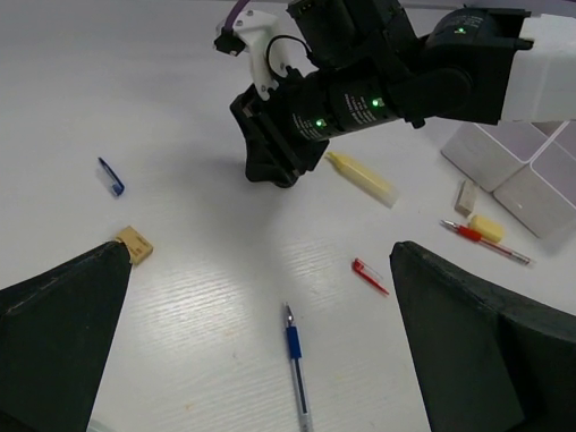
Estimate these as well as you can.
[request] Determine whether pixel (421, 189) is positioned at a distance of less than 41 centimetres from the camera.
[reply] No
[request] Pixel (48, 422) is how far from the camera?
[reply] 10.0 centimetres
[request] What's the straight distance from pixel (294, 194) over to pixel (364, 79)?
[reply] 20.2 centimetres
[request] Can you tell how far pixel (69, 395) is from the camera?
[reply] 11.0 centimetres
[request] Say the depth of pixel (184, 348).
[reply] 38.4 centimetres
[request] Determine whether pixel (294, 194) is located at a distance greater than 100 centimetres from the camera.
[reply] No
